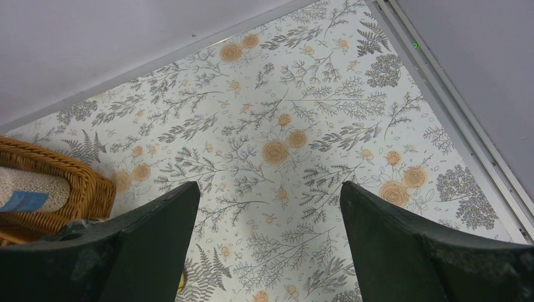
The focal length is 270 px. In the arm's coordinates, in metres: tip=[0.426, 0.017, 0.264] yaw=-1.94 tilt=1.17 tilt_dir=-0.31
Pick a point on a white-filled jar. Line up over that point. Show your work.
White-filled jar: at (34, 192)
Where the gripper would land: (295, 217)
Offset right in the image ~ -0.363 m
Offset up in the image ~ 0.032 m
Image right, in the arm's axes = (cos(yaw), sin(yaw)) = (cos(-1.94), sin(-1.94)) = (-0.361, -0.933)
Image up, in the arm's axes = (-sin(yaw), cos(yaw)) = (0.933, -0.361)
Move = offset right * image right + offset up * image up = -0.363 * (-0.361, -0.933) + 0.032 * (0.933, -0.361) = (0.161, 0.327) m
New position = tip + move = (0.426, 0.017) + (0.161, 0.327) = (0.587, 0.344) m
Distance to move = sqrt(0.161**2 + 0.327**2) = 0.364 m
Lined up before moving (within 0.02 m)? 0.364 >= 0.02, so no
